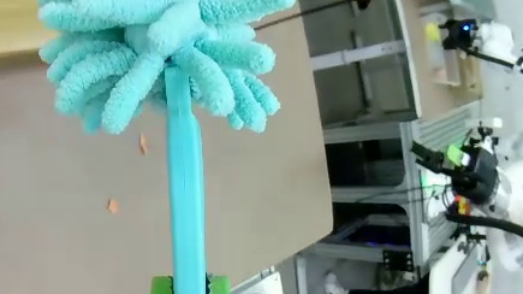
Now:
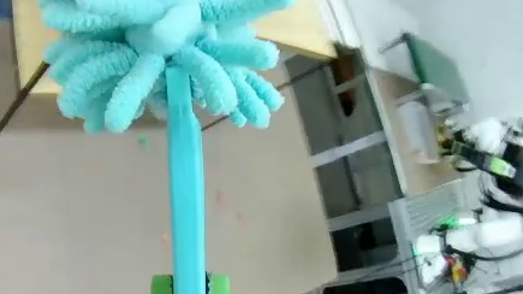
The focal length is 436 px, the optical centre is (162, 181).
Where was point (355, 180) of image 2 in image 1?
[365, 82]
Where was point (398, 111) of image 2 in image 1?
[420, 21]
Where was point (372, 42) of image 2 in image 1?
out of view
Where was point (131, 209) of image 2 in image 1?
[65, 176]
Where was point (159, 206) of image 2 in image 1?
[104, 168]
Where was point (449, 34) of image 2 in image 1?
out of view
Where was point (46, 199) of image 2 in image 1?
out of view
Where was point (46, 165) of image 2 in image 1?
out of view
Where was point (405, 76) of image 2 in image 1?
out of view
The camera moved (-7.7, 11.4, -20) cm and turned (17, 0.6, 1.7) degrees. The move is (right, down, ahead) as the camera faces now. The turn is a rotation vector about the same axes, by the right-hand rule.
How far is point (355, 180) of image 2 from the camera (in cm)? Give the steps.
Same point in image 1: (365, 82)
Lens distortion: too large to triangulate
Depth ~ 314.8 cm
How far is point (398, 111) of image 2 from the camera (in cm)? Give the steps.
Same point in image 1: (420, 21)
Lens distortion: too large to triangulate
Depth ~ 184.6 cm
